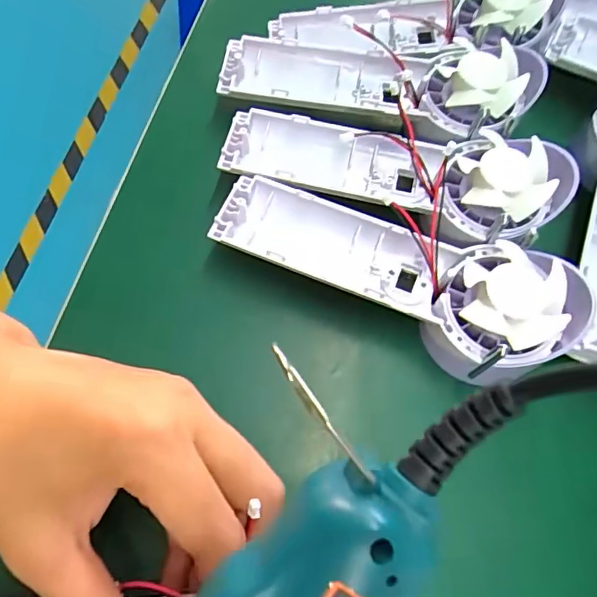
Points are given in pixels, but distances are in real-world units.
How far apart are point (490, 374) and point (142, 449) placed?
0.164m

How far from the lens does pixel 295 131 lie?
0.286 metres

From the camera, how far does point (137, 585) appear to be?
0.194 meters

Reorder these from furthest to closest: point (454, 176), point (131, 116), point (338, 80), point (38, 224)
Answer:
point (131, 116) > point (38, 224) > point (338, 80) > point (454, 176)

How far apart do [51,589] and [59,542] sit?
16mm

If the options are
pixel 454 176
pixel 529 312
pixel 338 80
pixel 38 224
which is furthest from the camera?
pixel 38 224

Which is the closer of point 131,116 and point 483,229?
point 483,229

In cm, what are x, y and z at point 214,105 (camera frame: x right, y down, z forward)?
(-4.9, -11.3, 30.1)

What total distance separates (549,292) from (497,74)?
0.424 ft

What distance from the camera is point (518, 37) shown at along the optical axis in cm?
29.4

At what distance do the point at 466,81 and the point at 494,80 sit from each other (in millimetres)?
16

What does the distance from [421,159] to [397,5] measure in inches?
4.61

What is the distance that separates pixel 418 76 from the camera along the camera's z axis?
1.007 feet

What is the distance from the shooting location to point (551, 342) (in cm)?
22.6

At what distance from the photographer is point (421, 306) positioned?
25.3 cm

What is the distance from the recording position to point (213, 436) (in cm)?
18.6

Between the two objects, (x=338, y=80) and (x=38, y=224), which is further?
(x=38, y=224)

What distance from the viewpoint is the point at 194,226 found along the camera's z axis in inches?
13.62

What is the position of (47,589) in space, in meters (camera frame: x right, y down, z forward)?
(-0.085, 0.099, 0.175)

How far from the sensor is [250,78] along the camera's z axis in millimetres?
309

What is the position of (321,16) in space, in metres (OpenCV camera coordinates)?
(0.015, -0.183, 0.332)

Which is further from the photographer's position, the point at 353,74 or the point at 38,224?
the point at 38,224

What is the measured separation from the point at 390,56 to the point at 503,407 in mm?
250
